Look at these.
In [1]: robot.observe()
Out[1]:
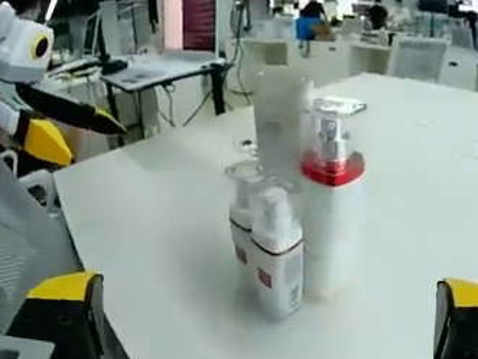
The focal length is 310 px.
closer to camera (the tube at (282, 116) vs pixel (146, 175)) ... the tube at (282, 116)
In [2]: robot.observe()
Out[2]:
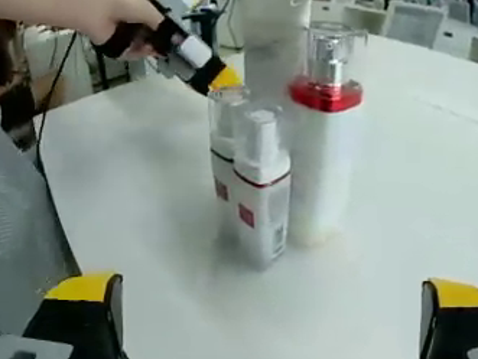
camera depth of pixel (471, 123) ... 40.6 centimetres
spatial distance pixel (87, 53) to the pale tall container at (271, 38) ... 185.0 centimetres
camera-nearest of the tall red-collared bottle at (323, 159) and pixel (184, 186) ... the tall red-collared bottle at (323, 159)
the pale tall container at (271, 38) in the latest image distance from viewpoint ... 18.7 centimetres
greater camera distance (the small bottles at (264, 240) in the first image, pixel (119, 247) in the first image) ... pixel (119, 247) in the first image
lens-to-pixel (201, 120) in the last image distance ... 43.6 centimetres
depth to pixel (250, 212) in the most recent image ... 19.3 centimetres
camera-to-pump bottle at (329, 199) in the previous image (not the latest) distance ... 19.4 centimetres
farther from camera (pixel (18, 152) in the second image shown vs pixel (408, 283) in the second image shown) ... pixel (18, 152) in the second image shown
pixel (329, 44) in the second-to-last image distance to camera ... 254.6 centimetres
